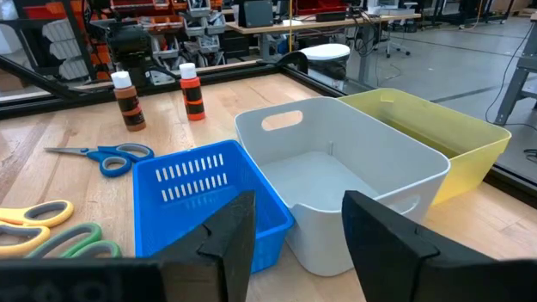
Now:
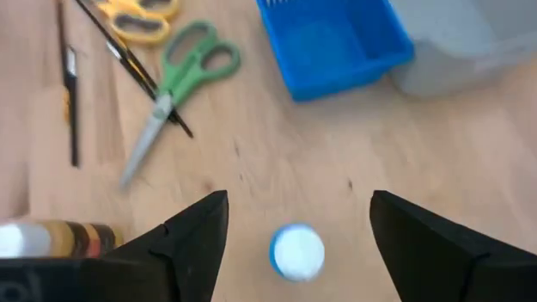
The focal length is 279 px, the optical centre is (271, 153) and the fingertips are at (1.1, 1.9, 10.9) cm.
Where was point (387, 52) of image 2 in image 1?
[274, 221]
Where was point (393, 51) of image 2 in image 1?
[278, 219]
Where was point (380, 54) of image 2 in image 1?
[270, 225]
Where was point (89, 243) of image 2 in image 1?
out of view
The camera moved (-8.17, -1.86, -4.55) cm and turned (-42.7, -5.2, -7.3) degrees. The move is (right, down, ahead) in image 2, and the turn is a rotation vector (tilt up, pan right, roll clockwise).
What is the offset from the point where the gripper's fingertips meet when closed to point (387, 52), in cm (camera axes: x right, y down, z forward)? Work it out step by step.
Match in image 1: (274, 221)
Lens distortion: small
Corrected for the turn = (274, 221) rotated by (42.7, 5.2, 7.3) degrees = (308, 0)
Parallax in x = 308 - 387 = -79 px
Pixels from centre = 308 - 271 = 37 px
Depth = (focal length × move right - pixels from centre × move ahead) / parallax = (279 × (-8.17) - 37 × (-4.55)) / (-79) = (-2279.43 - (-168.35)) / (-79) = -2111.08 / (-79) = 26.7 cm
Right of the camera ≈ 11.3 cm
Down from the camera ≈ -9.7 cm
Offset = (right, down, depth) - fingertips = (11.3, -9.7, 26.7) - (1.1, 1.9, 10.9) = (10.2, -11.6, 15.8) cm
Between the fingers? no
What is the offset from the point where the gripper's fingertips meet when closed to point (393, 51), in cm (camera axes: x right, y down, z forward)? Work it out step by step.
Match in image 1: (278, 219)
Lens distortion: small
Corrected for the turn = (278, 219) rotated by (42.7, 5.2, 7.3) degrees = (312, -2)
Parallax in x = 312 - 393 = -81 px
Pixels from centre = 312 - 271 = 41 px
Depth = (focal length × move right - pixels from centre × move ahead) / parallax = (279 × (-8.17) - 41 × (-4.55)) / (-81) = (-2279.43 - (-186.55)) / (-81) = -2092.88 / (-81) = 25.8 cm
Right of the camera = (x - centre x) × depth / focal length = (393 - 271) × 25.8 / 279 = 11.3 cm
Down from the camera = (y - centre y) × depth / focal length = (51 - 153) × 25.8 / 279 = -9.4 cm
Offset = (right, down, depth) - fingertips = (11.3, -9.4, 25.8) - (1.1, 1.9, 10.9) = (10.2, -11.3, 14.9) cm
Between the fingers? no
